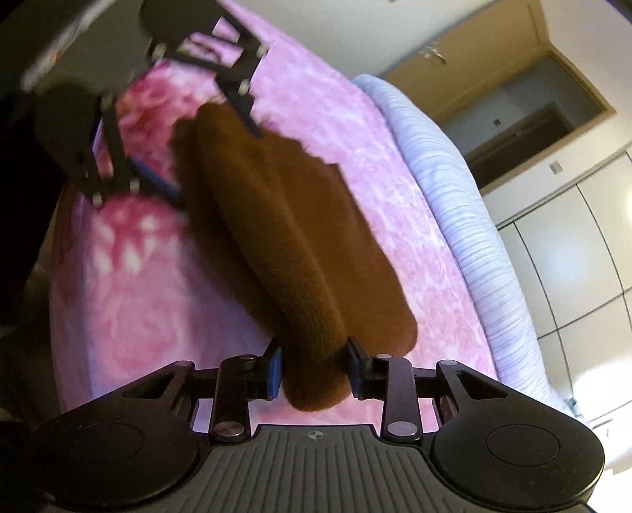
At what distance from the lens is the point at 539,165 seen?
1404 millimetres

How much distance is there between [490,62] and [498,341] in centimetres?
184.7

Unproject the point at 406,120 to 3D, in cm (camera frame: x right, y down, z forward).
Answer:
(28.7, -51.3, 85.8)

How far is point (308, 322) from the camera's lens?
12.5 centimetres

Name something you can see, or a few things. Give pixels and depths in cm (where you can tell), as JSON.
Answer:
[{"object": "pink floral blanket", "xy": [150, 299]}, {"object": "bed", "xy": [454, 166], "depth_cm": 79.1}, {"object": "folded brown garment", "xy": [300, 244]}]

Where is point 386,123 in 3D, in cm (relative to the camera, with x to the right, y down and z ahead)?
(23.0, -52.0, 90.8)

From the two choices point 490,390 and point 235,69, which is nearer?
point 490,390

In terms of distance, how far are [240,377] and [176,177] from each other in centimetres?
15.4

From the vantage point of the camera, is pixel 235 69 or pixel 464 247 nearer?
pixel 235 69

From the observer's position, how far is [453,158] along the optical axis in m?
0.813

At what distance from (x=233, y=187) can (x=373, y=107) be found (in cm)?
93.8

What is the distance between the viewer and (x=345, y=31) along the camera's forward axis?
126.8cm

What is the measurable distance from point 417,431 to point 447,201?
798 mm

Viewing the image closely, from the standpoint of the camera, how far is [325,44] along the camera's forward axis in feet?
4.388

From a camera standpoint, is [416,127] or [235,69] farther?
[416,127]

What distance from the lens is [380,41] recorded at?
137.1cm

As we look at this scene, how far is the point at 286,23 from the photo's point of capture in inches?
44.90

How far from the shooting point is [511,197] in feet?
5.134
